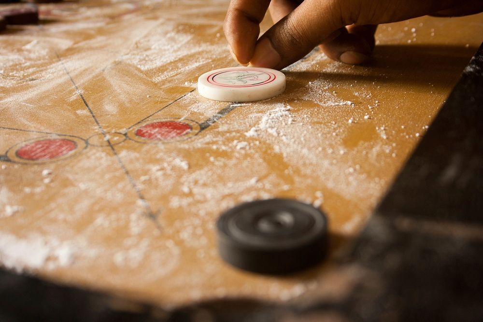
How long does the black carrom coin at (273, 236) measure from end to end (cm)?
3.1 centimeters
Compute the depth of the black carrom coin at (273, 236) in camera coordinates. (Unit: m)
0.210 meters
